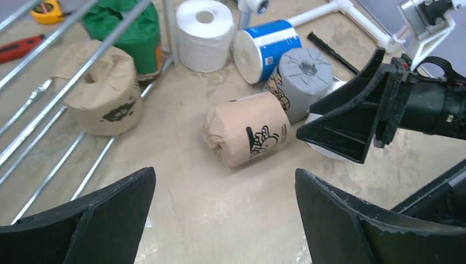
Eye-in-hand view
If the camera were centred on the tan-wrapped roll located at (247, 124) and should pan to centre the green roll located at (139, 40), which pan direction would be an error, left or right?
Right.
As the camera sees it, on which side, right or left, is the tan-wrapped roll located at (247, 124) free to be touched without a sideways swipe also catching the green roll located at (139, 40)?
Right.
